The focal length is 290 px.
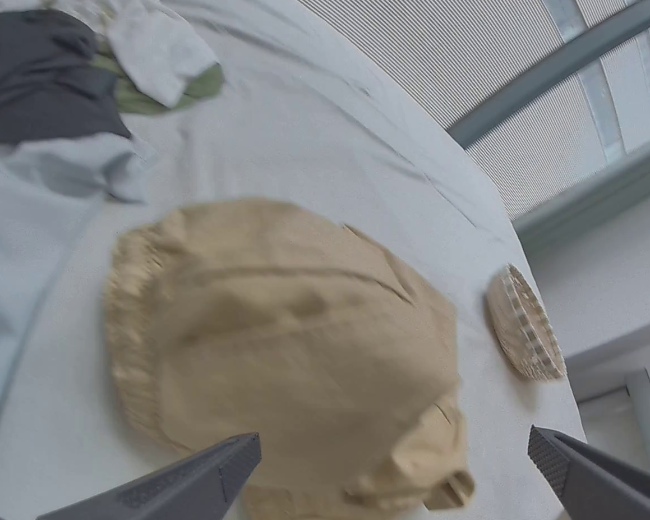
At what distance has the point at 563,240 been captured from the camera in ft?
5.049

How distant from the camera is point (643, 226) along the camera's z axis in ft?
3.718

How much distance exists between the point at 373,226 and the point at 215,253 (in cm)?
30.2

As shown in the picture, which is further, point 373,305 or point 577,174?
point 577,174

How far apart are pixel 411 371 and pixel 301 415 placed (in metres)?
0.053

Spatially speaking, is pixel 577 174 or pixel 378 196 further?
pixel 577 174

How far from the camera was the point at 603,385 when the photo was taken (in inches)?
54.78

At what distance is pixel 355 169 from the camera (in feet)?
1.511

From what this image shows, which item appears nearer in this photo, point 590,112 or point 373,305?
point 373,305

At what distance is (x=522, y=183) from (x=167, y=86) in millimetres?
1748

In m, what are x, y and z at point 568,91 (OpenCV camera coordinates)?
(1.093, -0.848, 0.966)

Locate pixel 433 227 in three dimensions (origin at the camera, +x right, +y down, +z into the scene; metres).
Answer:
(0.211, -0.068, 0.547)

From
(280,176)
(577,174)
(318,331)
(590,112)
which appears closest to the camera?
(318,331)

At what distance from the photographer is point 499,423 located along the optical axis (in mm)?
358

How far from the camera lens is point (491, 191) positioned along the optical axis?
1218 mm

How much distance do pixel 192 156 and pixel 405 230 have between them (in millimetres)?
325

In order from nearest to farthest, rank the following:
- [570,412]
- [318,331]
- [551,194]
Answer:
[318,331] → [570,412] → [551,194]

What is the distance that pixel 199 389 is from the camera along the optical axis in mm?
126

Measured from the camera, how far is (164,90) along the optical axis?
277 millimetres

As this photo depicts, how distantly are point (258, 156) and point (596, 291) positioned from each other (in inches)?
79.55

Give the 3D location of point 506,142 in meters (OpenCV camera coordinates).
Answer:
(0.890, -0.630, 1.249)

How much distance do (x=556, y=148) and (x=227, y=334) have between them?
178.7 centimetres

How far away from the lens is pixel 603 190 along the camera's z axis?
3.950 ft
